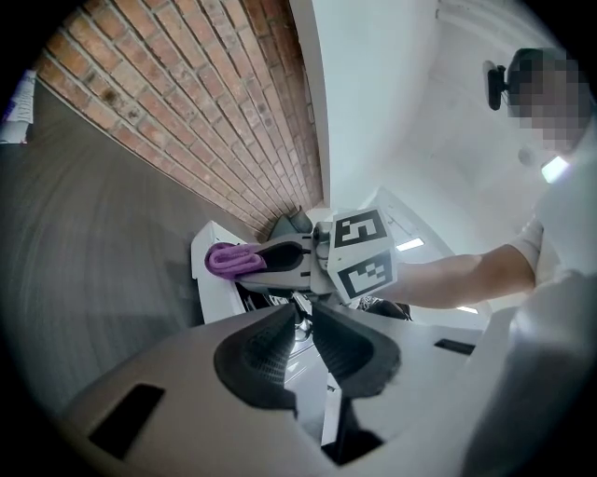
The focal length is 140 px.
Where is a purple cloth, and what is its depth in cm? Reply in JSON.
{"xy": [227, 261], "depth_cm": 16.7}
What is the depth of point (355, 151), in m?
0.954
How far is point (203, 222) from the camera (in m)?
0.424
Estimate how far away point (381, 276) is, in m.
0.130
